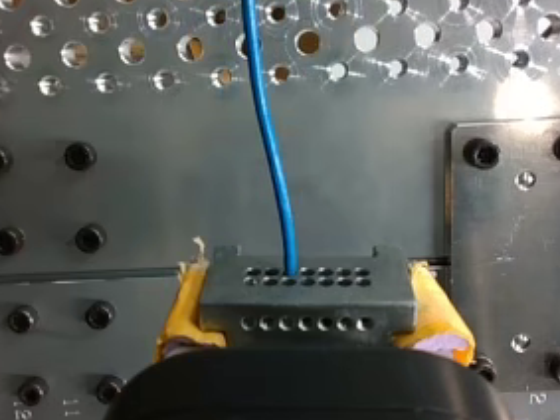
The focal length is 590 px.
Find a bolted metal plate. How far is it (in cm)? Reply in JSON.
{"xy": [521, 248], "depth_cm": 21.1}
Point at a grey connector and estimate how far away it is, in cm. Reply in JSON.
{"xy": [305, 284], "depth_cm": 11.7}
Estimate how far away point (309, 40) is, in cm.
20.2
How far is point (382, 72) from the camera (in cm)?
20.4
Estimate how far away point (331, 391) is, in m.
0.07
